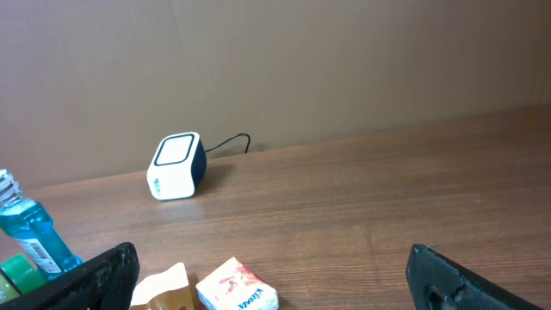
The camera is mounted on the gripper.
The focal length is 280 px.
Input: are my fingertips right of the blue liquid bottle? True or false?
Output: True.
Input: Would a person carrying the white barcode scanner over to the blue liquid bottle have to move it toward the right or the left side of the photo?
Output: Left.
Input: which way sideways does the green-lidded jar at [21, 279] need to go in the picture to line up with the gripper?
Output: Right.
Input: Should the gripper go up or down in the frame to approach the green-lidded jar?
Output: Down.
Input: How does the green-lidded jar compare with the white barcode scanner in distance from the camera? Answer farther or closer.
Output: Closer.
Input: If the blue liquid bottle stays put, does the white barcode scanner need a nudge closer to the camera or farther from the camera to meet it?
Output: Closer.
